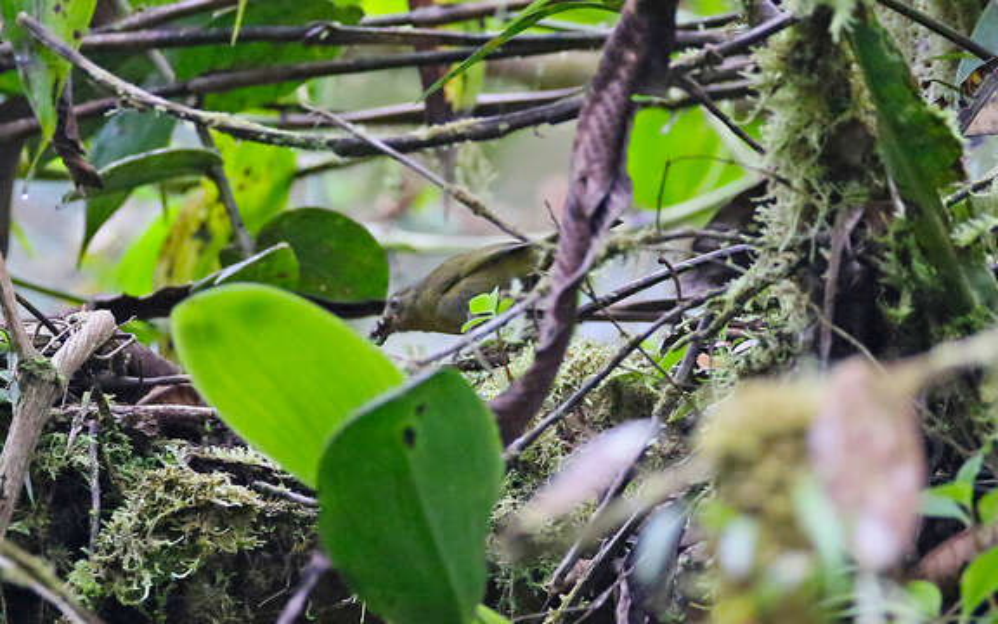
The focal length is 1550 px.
What's farther from the viewpoint: point 647,58 or the bare stick located at 219,122? Answer in JSON. Answer: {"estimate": "bare stick located at 219,122"}
I need the actual distance from the bare stick located at 219,122 to point 598,408, not the on-screen one. (in centimetres) Answer in JSON. Answer: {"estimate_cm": 30.9}
What distance separates point 598,408 from the camera (centimetres)? Answer in JSON. Answer: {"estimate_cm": 103.2}
how far away is point 430,519 from the camera in this shot
(in centimetres) Answer in JSON. Answer: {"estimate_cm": 68.9}
